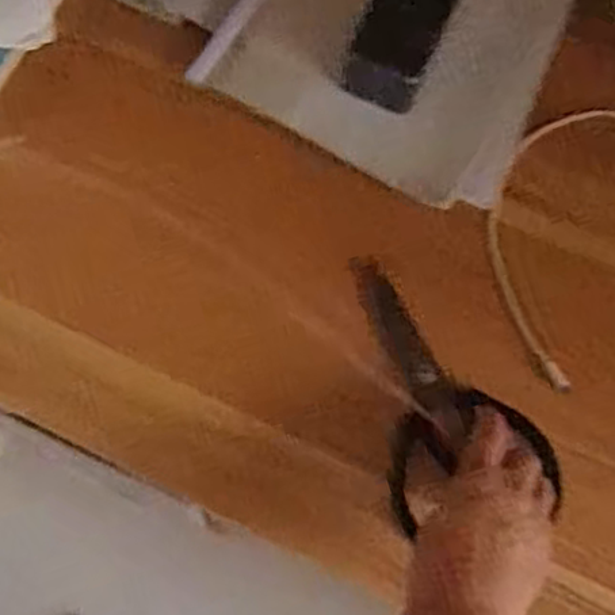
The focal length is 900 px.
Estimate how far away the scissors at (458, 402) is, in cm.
60.2
